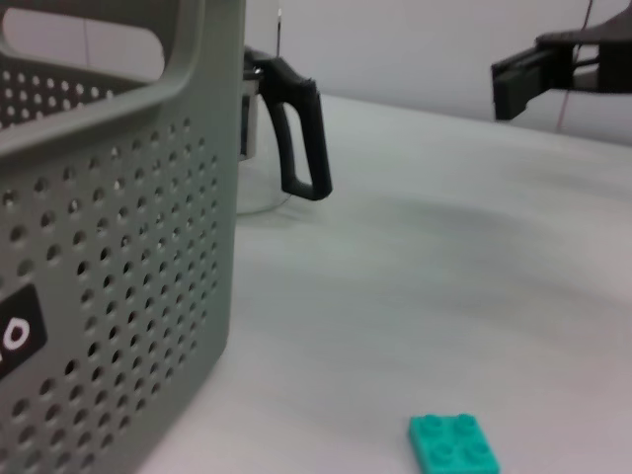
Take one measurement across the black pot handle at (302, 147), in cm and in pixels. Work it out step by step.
Real size ~ 10.8 cm
Opposite edges: (277, 57), (317, 199)
Size in the image = sqrt((317 - 277)**2 + (199 - 57)**2) = 148 px
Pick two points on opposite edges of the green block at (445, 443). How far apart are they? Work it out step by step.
Real size ~ 3.3 cm
Opposite edges: (412, 443), (487, 443)
Size in the image = 487 - 412 = 75 px
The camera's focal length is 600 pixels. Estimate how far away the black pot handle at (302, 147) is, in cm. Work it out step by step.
Distance from the camera = focal length * real size / size in the image = 600 * 10.8 / 148 = 43.8 cm
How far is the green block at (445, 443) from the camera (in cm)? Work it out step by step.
Distance from the camera = focal length * real size / size in the image = 600 * 3.3 / 75 = 26.4 cm
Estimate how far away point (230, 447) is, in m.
0.270
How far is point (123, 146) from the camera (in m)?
0.190
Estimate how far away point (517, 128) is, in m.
0.754
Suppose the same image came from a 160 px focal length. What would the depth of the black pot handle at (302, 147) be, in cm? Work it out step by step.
Distance from the camera = focal length * real size / size in the image = 160 * 10.8 / 148 = 11.7 cm
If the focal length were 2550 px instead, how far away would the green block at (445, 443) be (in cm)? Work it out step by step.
Distance from the camera = focal length * real size / size in the image = 2550 * 3.3 / 75 = 112.2 cm
